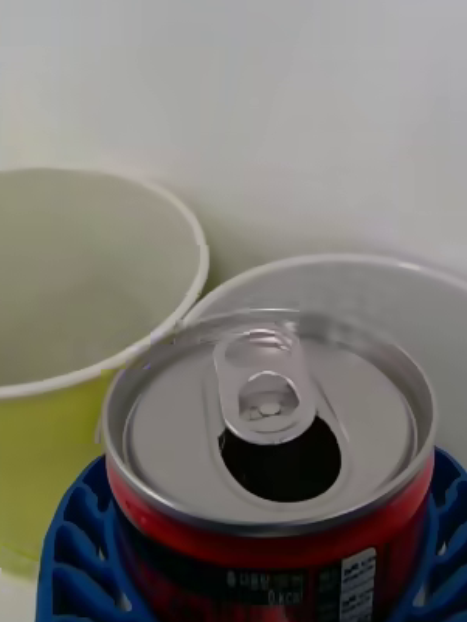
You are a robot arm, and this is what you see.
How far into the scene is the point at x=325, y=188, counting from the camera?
Estimated at 13.7in.
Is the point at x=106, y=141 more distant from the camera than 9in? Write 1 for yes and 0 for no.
1
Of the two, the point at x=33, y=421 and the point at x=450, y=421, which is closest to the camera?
That would be the point at x=33, y=421.
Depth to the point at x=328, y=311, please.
Roughly 14.1in.
